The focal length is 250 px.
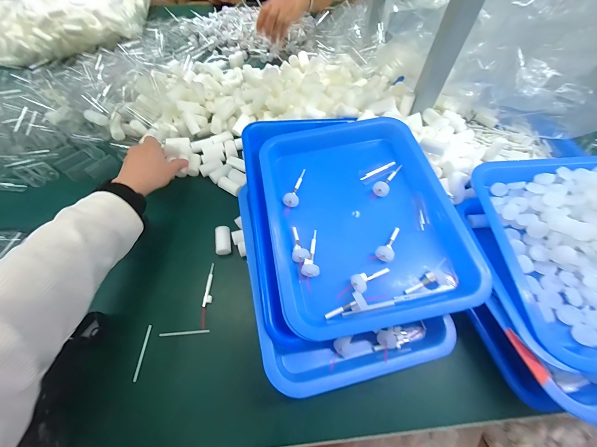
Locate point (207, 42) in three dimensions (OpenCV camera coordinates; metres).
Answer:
(-0.256, -0.509, 0.704)

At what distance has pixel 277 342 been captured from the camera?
0.850 ft

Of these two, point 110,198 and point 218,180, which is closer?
point 110,198

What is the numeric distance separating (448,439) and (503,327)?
1.461 feet

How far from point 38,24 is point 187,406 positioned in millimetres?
914

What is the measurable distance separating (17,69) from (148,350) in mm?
785

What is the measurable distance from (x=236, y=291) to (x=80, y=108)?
451mm

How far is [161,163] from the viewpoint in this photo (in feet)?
1.247

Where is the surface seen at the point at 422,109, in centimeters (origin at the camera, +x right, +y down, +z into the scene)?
(21.3, -19.5, 43.0)

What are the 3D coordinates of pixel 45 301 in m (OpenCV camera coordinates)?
(-0.219, 0.068, 0.218)

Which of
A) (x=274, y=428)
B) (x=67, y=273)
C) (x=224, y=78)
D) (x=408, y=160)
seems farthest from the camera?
(x=224, y=78)

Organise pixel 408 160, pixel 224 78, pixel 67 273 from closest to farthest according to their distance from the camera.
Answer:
1. pixel 67 273
2. pixel 408 160
3. pixel 224 78

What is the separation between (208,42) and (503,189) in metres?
0.791

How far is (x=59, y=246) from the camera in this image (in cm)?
23.5

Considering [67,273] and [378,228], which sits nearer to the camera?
[67,273]

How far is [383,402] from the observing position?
11.36 inches

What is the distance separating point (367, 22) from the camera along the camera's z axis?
59.4 centimetres

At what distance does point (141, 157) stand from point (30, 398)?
0.290 meters

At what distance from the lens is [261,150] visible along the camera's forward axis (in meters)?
0.367

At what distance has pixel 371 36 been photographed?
60.2 cm

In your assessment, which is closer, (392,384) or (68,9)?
(392,384)

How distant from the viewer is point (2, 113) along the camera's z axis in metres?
0.480

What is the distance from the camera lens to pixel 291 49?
26.89 inches
